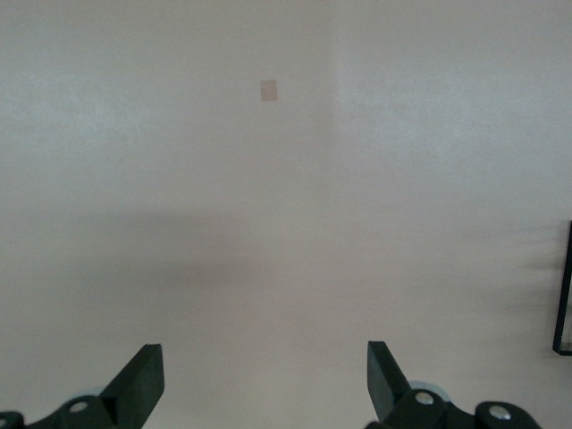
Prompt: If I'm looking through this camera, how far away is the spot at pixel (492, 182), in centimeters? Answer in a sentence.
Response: The z-distance from the camera to the spot at pixel (492, 182) is 53.4 cm.

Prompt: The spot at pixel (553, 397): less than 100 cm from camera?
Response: yes

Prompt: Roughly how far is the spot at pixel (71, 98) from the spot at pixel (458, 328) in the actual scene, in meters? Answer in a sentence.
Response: The vector from the spot at pixel (71, 98) to the spot at pixel (458, 328) has a length of 0.720 m.

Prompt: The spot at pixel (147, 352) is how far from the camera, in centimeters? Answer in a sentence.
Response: The spot at pixel (147, 352) sits 14.3 cm from the camera.

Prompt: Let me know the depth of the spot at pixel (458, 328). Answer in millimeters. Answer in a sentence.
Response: The spot at pixel (458, 328) is at a depth of 573 mm.

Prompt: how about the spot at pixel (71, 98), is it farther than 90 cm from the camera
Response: no

